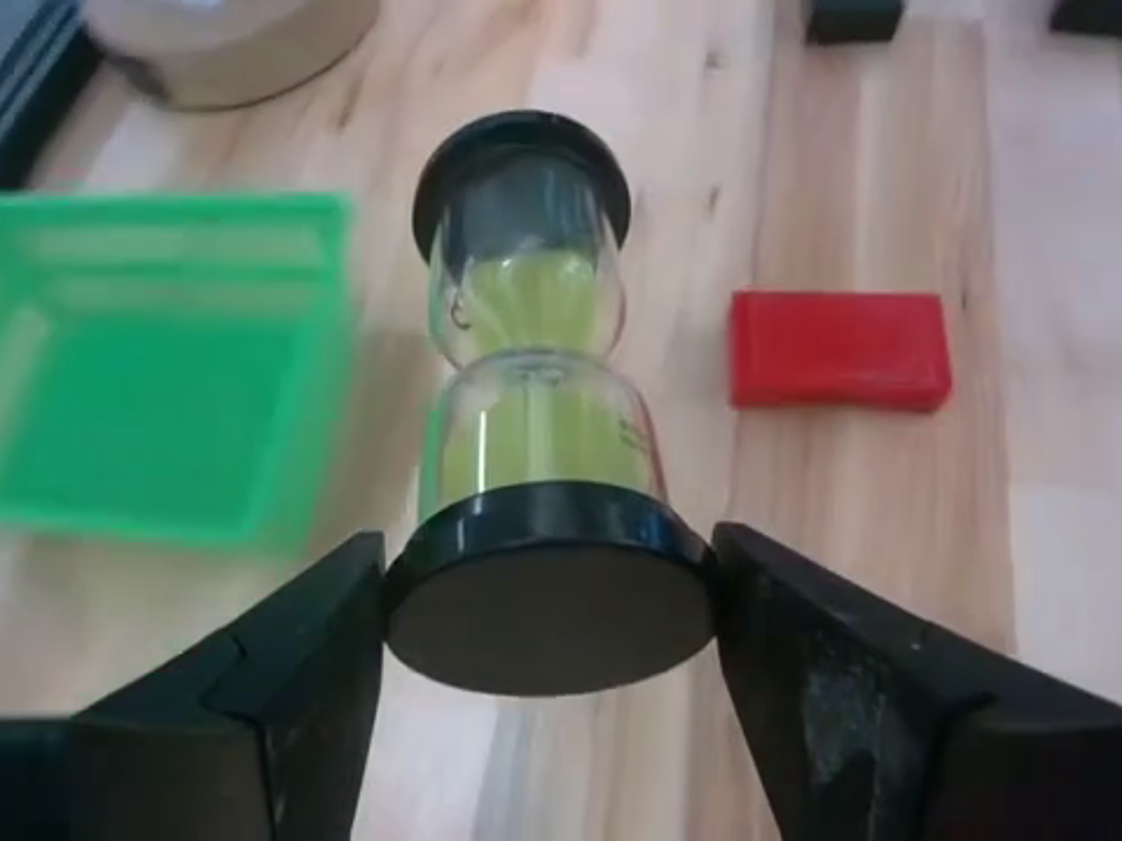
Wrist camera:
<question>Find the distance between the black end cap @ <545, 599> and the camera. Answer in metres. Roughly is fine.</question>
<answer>0.09 m</answer>
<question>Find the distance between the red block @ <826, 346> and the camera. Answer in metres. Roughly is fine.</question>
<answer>0.23 m</answer>
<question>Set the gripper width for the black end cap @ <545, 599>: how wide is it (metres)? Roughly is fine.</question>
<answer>0.04 m</answer>
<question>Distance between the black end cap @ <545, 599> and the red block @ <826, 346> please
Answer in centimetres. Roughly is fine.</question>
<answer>17 cm</answer>
